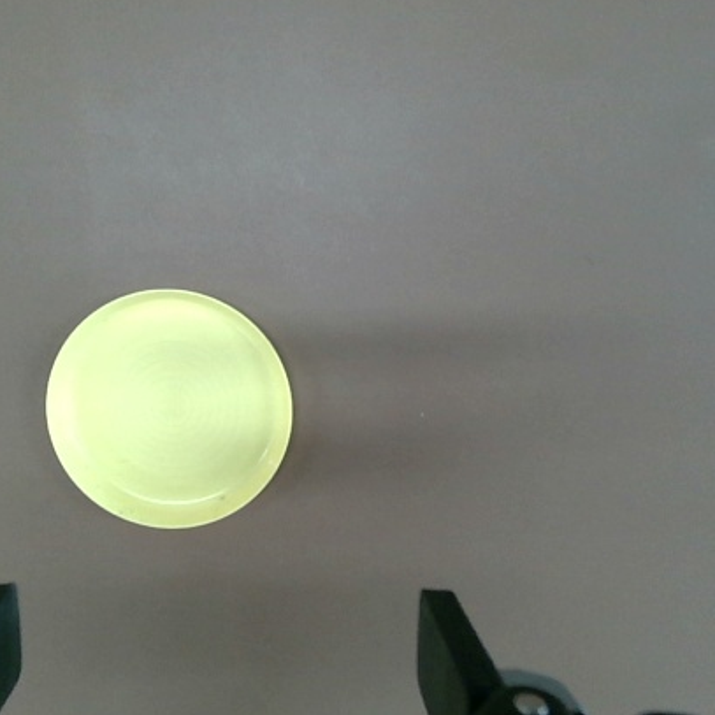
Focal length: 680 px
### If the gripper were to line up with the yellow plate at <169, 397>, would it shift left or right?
Left

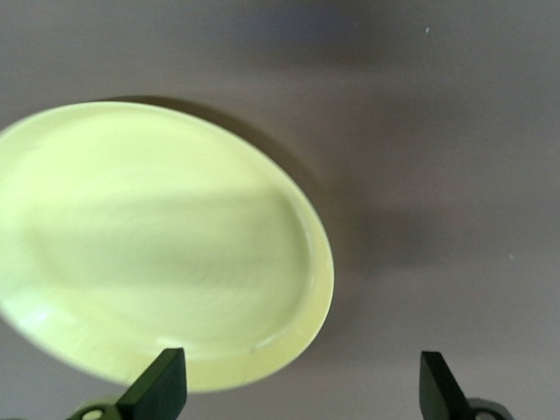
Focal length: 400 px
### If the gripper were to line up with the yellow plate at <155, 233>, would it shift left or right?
Left

